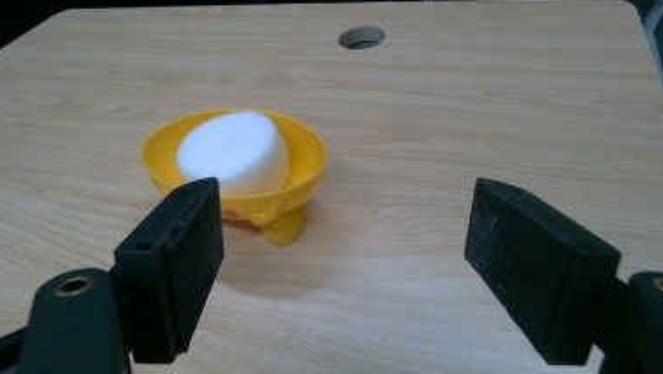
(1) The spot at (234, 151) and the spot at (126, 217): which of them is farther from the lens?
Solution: the spot at (126, 217)
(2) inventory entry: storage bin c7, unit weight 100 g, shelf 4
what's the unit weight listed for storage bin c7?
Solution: 100 g
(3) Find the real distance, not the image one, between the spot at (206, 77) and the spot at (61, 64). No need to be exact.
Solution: 23 cm
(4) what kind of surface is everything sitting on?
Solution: a light wood-grain tabletop
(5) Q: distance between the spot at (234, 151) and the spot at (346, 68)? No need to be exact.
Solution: 20 cm
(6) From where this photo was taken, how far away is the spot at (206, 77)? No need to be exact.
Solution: 41 cm
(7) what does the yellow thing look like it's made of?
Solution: plastic
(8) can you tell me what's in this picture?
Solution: a smooth, rounded white object sits in a yellow bowl on a light wood-grain table, with two black gripper fingers in the foreground.
